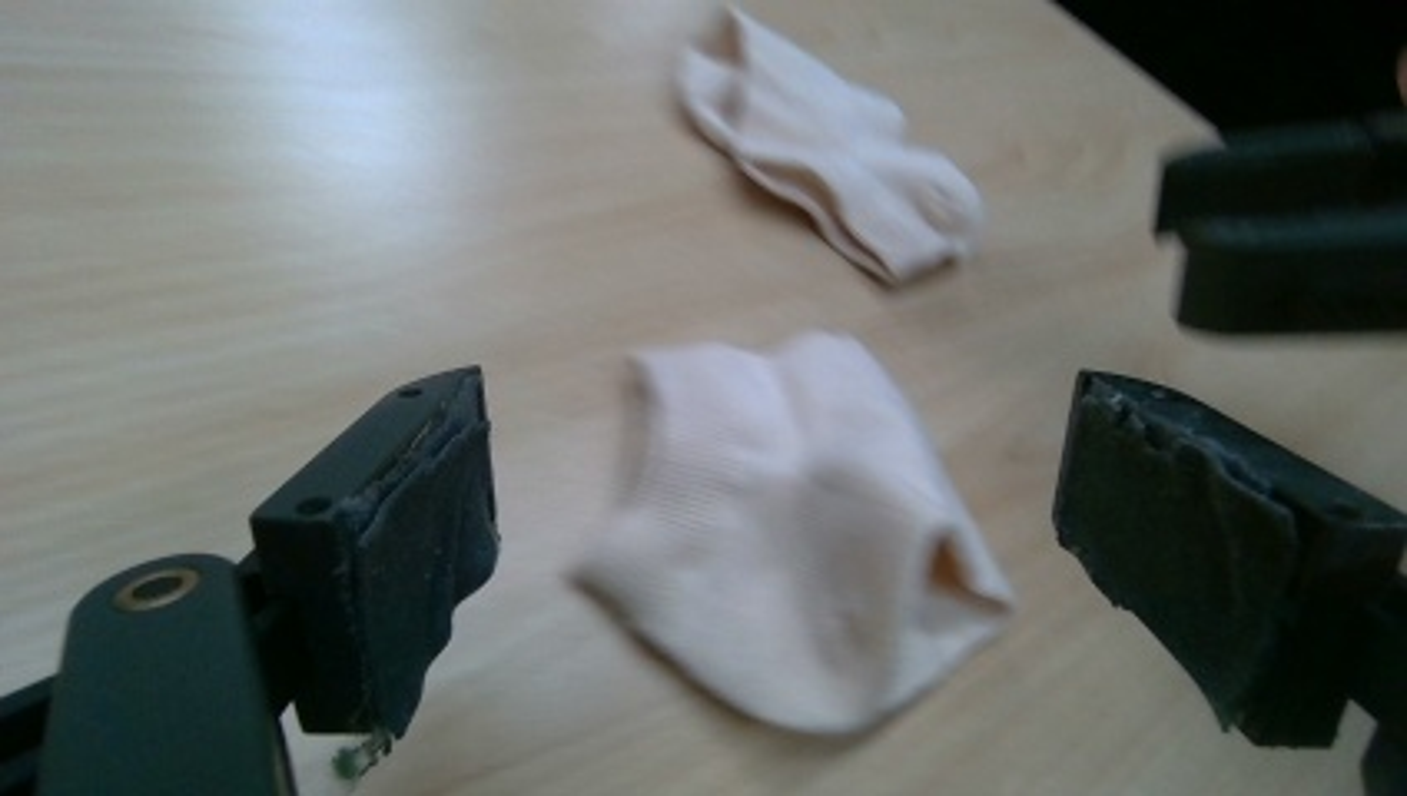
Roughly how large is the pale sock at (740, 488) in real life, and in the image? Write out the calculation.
True size ≈ 9.9 cm
Edges: (650, 352), (889, 711)
Apparent size = √((889 - 650)² + (711 - 352)²) = 431 px
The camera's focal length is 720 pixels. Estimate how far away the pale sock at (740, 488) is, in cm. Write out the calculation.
Depth = focal length × true size / apparent size = 720 × 9.9 / 431 = 16.5 cm
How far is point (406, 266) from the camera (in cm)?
18.5
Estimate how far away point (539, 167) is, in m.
0.226
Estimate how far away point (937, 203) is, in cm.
26.4
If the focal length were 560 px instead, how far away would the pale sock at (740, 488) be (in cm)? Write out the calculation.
Depth = focal length × true size / apparent size = 560 × 9.9 / 431 = 12.9 cm
